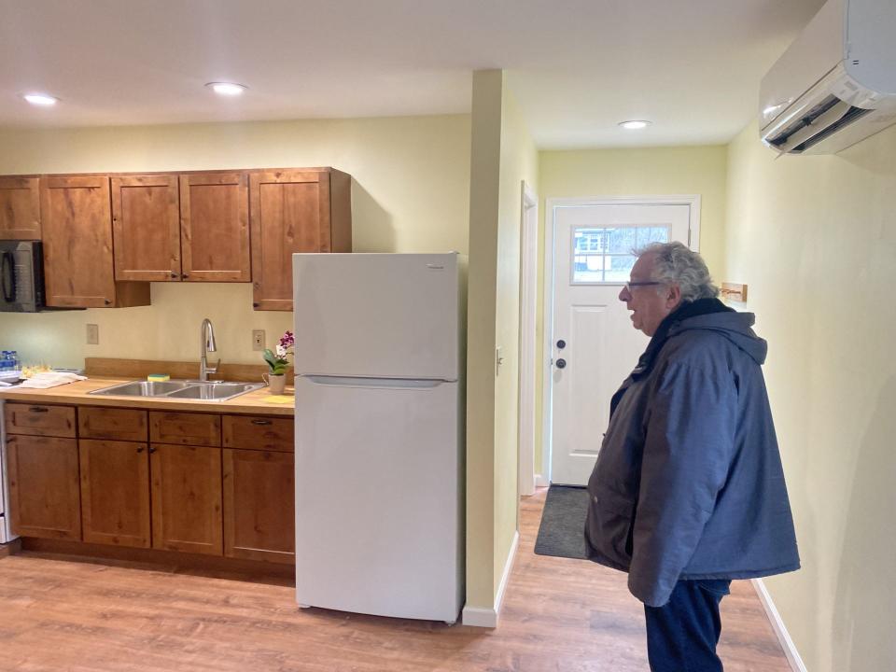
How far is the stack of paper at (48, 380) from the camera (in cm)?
364.6
